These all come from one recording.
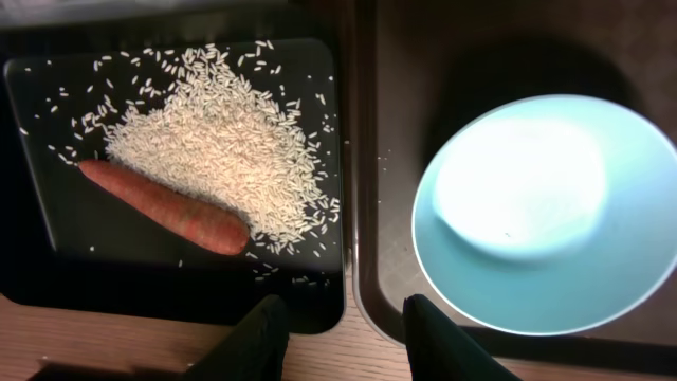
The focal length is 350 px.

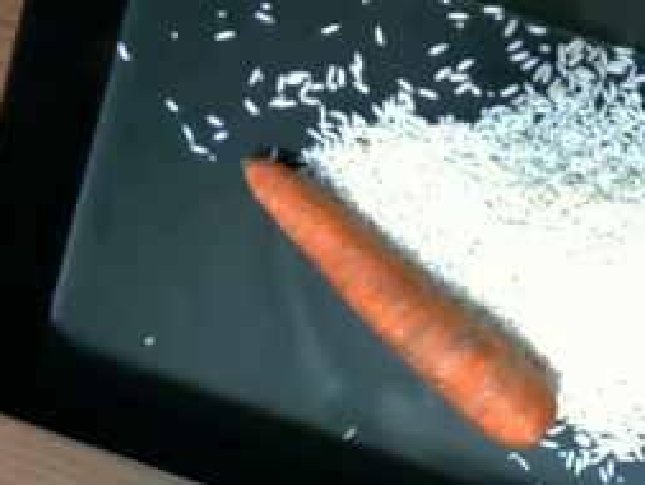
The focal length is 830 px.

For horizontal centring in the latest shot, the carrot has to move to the left.
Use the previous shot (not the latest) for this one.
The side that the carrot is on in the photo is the left.
